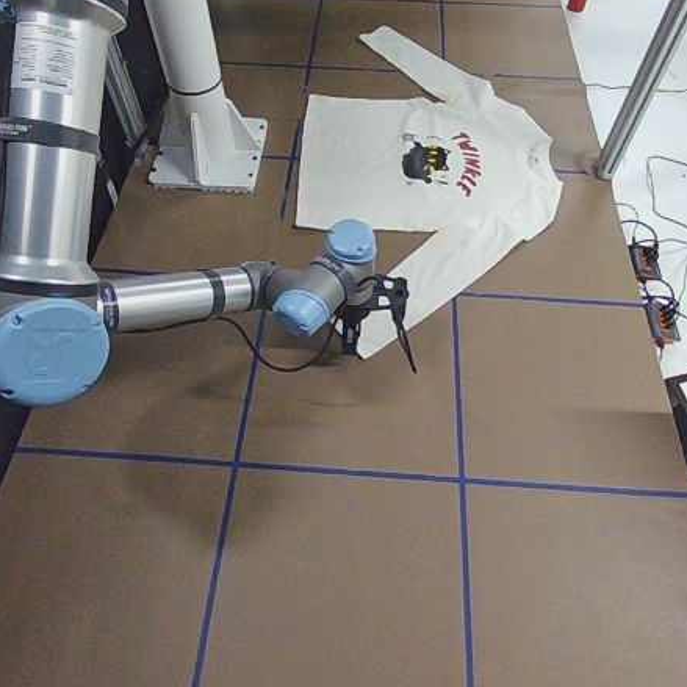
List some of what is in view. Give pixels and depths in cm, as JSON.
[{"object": "orange black connector box", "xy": [643, 257], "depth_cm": 138.0}]
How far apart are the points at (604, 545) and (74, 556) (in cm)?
86.3
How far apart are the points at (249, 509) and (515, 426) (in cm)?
49.8
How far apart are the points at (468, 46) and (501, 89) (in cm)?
23.9
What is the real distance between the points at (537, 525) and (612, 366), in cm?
36.2
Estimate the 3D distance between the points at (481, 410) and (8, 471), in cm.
85.5
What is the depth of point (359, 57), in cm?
174.0
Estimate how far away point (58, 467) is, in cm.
101.7
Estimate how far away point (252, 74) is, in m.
1.682
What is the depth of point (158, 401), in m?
1.090
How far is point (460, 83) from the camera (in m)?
1.660
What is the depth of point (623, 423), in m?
1.067
